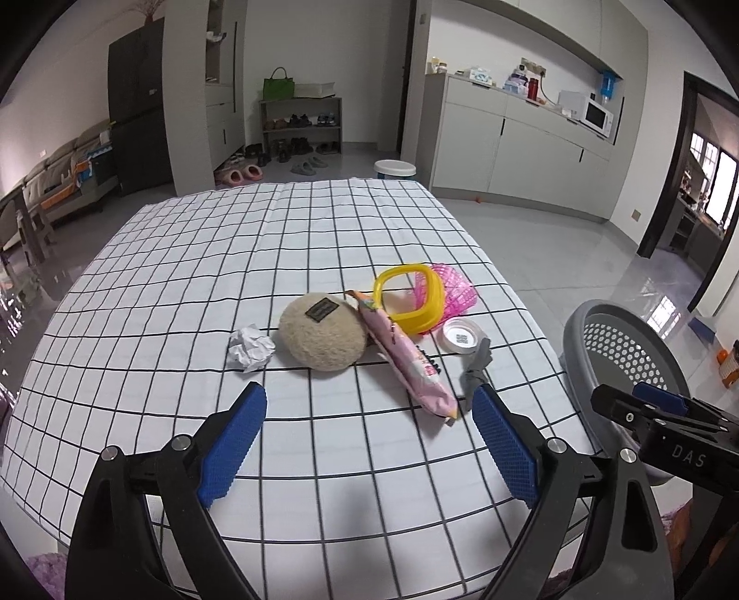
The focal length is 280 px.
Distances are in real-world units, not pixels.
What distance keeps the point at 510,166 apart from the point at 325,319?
1923 millimetres

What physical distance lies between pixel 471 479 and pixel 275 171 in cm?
242.6

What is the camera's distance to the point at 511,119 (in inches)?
51.84

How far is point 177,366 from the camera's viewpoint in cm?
21.6

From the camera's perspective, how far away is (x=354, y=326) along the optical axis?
0.735ft

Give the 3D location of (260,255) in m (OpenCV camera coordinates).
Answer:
(-0.143, -0.071, 0.346)

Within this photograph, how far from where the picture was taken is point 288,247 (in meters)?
0.365

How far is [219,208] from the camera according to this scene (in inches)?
18.07

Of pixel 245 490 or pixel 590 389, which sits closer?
pixel 245 490

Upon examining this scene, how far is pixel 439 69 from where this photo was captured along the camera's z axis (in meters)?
1.283

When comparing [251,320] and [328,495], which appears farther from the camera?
[251,320]

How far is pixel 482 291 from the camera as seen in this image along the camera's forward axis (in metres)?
0.323

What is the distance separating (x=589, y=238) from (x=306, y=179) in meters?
2.196

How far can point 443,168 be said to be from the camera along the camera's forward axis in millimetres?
1550

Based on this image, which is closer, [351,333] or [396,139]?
[351,333]

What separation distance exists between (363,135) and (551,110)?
6.455ft

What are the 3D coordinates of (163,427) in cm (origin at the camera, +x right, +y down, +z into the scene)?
(-16.8, 9.7, 17.1)

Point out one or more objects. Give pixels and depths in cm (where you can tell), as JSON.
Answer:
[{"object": "yellow ring", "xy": [407, 298]}, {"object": "beige fuzzy pouch", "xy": [324, 338], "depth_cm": 21.3}, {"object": "pink mesh basket", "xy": [451, 291]}, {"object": "grey rag", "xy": [476, 372], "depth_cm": 22.1}, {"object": "pink snack wrapper", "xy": [407, 363], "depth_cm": 20.4}, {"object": "white lid", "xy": [461, 336], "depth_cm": 26.9}]
